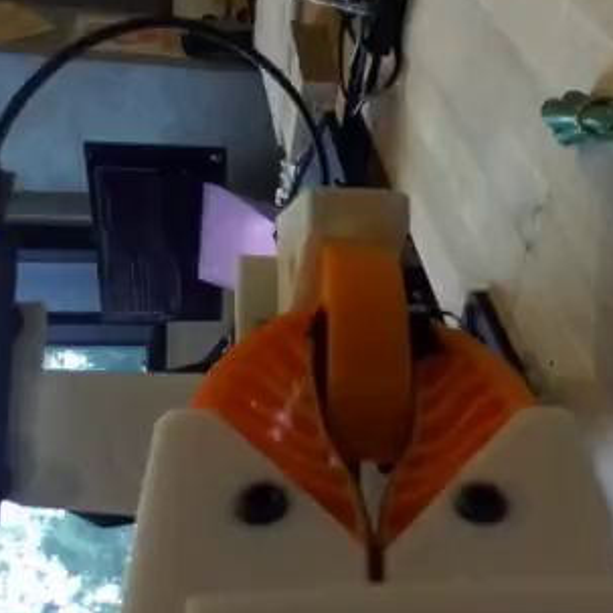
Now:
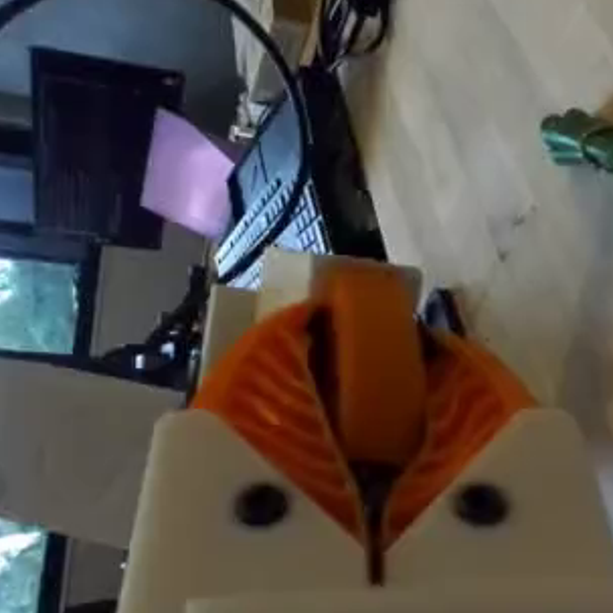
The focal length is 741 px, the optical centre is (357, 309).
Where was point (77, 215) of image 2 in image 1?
[140, 297]
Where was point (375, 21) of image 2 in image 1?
[389, 58]
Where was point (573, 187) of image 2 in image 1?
[581, 164]
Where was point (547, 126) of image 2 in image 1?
[547, 110]
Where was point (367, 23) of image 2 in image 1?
[383, 62]
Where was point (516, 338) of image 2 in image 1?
[550, 319]
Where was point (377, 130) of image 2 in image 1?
[402, 158]
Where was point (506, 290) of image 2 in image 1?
[536, 277]
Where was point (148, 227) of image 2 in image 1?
[207, 300]
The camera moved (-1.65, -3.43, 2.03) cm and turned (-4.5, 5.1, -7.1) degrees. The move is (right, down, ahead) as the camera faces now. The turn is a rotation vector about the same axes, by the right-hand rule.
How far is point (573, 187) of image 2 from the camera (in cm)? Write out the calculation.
Match in image 1: (581, 164)
Lens distortion: small
Without the rotation = (581, 164) rotated by (4.5, -5.1, 7.1) degrees = (534, 132)
Parallax in y = 132 - 187 = -55 px
Pixels from centre = 132 - 309 = -177 px
Depth = (focal length × move down - pixels from centre × move ahead) / parallax = (741 × (-3.43) - (-177) × 2.03) / (-55) = (-2541.63 - (-359.31)) / (-55) = -2182.32 / (-55) = 39.7 cm
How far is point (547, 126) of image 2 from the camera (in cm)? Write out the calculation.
Match in image 1: (547, 110)
Lens distortion: small
Without the rotation = (547, 110) rotated by (4.5, -5.1, 7.1) degrees = (508, 72)
Parallax in y = 72 - 126 = -54 px
Pixels from centre = 72 - 309 = -237 px
Depth = (focal length × move down - pixels from centre × move ahead) / parallax = (741 × (-3.43) - (-237) × 2.03) / (-54) = (-2541.63 - (-481.11)) / (-54) = -2060.52 / (-54) = 38.2 cm
